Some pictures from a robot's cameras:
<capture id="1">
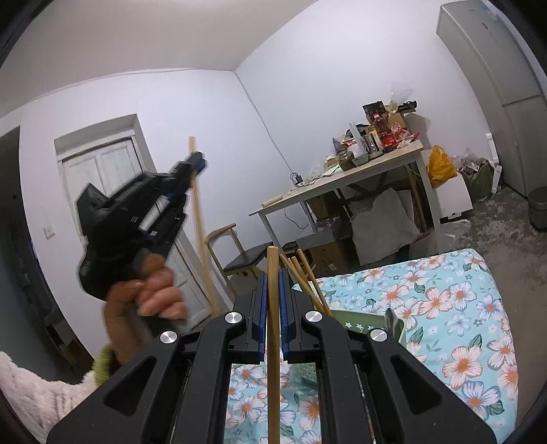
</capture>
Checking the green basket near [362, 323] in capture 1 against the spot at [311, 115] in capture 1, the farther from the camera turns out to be the spot at [311, 115] in capture 1.
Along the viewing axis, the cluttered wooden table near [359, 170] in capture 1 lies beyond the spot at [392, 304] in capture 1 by 0.59 m.
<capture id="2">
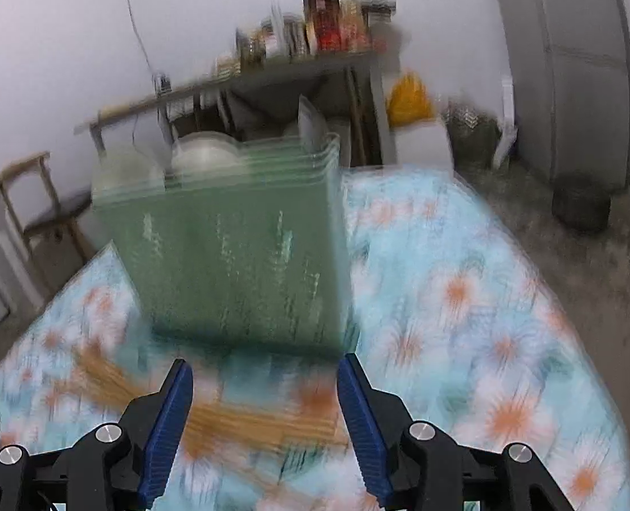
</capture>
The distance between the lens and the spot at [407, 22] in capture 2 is 1.76 m.
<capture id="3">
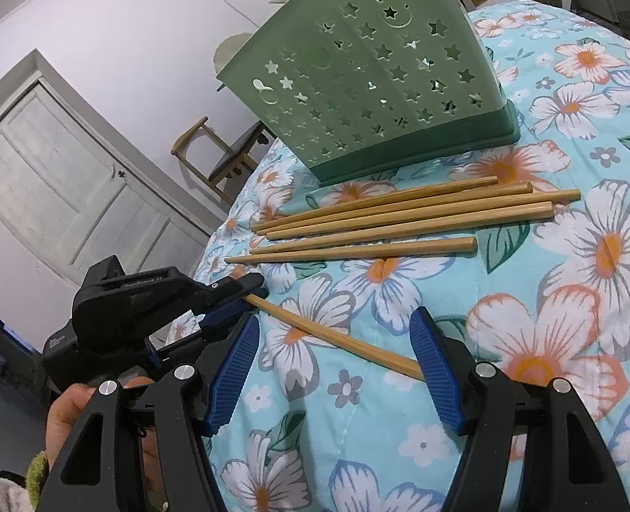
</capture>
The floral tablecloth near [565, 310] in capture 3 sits 0.07 m from the camera.
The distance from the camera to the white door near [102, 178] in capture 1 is 1.41 m.
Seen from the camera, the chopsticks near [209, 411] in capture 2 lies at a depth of 0.21 m.
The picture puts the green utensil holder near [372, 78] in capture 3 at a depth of 0.15 m.
